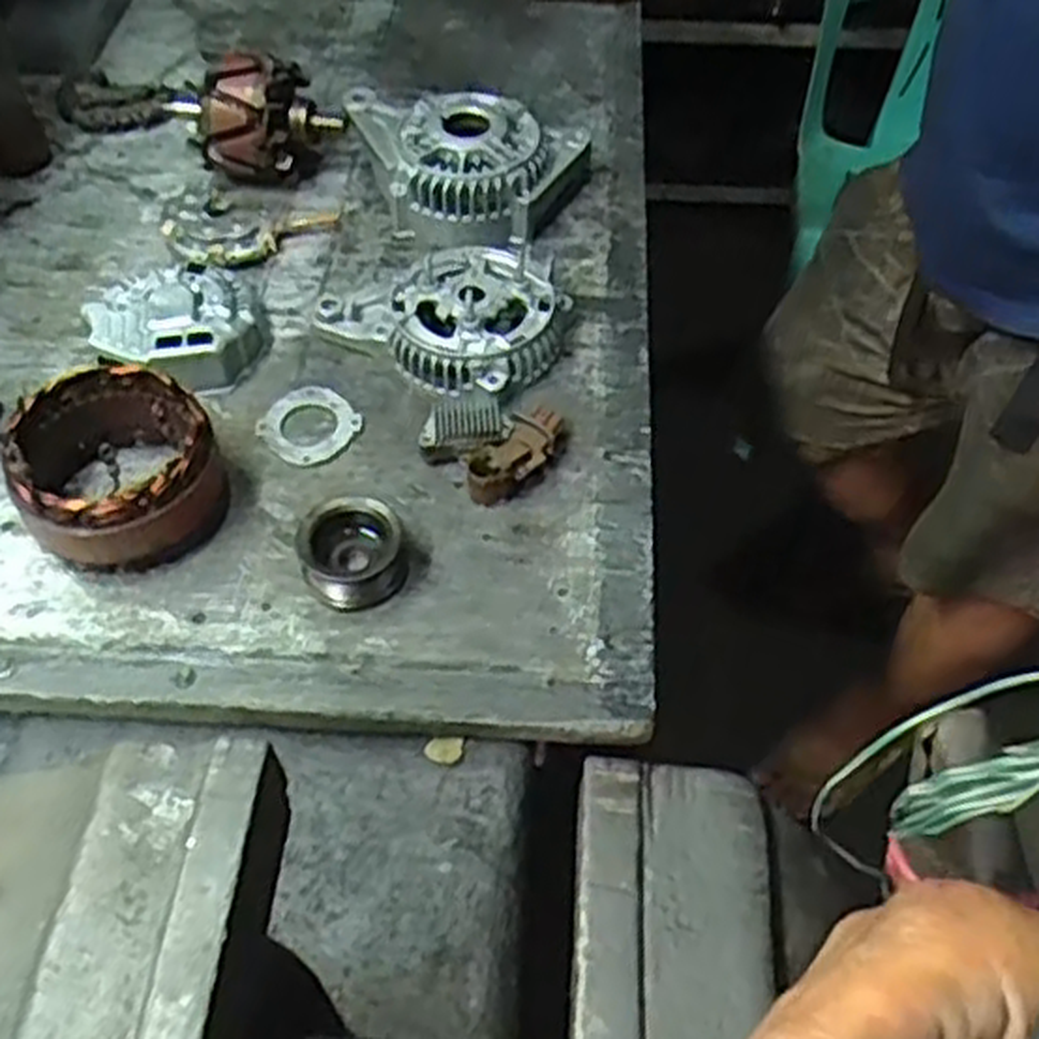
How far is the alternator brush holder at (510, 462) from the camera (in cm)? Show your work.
Edges: (470, 497), (561, 415)
Physical span ≈ 7.6 cm
Span in pixels = √((561 - 470)² + (497 - 415)²) = 122 px
Focal length ≈ 1070 px
Distance = focal length · physical span / span in pixels = 1070 · 7.6 / 122 = 66.7 cm
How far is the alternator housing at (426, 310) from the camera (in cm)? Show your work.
Edges: (312, 322), (572, 313)
Physical span ≈ 17.9 cm
Span in pixels = √((572 - 312)² + (322 - 313)²) = 260 px
Distance = focal length · physical span / span in pixels = 1070 · 17.9 / 260 = 73.7 cm
